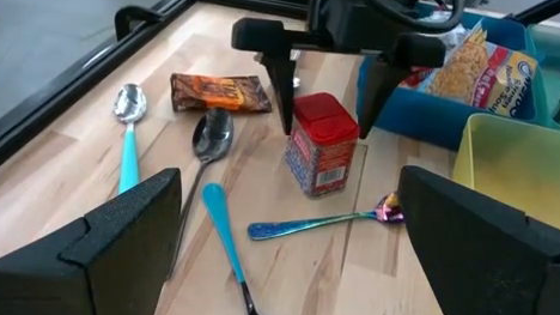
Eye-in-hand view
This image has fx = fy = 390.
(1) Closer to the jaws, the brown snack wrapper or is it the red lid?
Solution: the red lid
